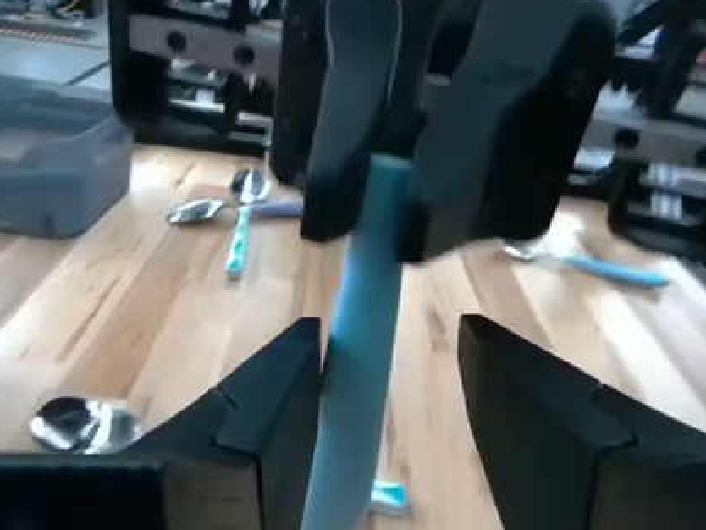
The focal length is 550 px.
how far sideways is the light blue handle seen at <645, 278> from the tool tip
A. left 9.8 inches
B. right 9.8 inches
B.
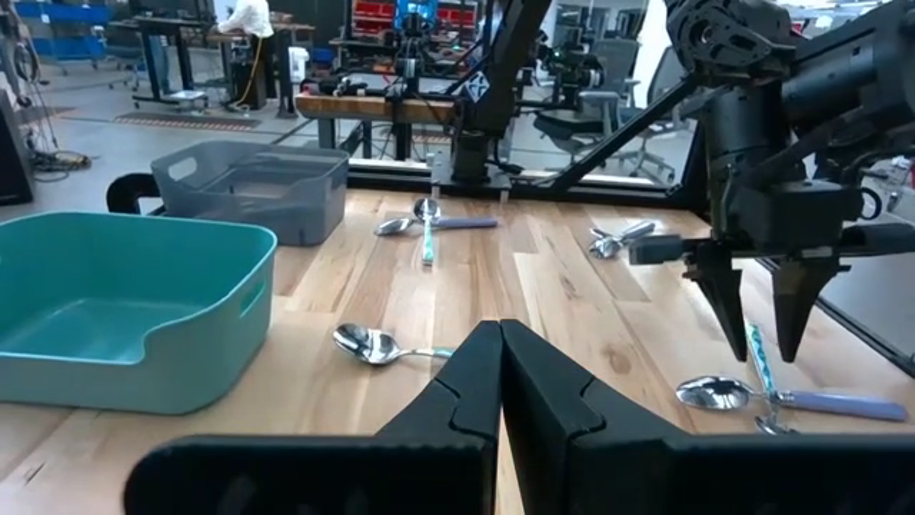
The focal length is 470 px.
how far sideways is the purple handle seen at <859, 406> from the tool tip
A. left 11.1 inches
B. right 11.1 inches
B.
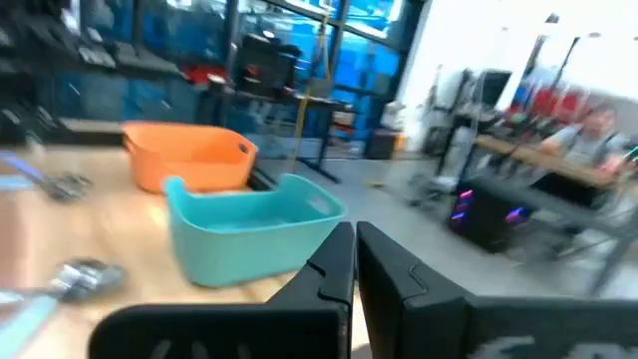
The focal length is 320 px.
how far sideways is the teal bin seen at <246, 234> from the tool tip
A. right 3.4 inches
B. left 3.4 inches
B.
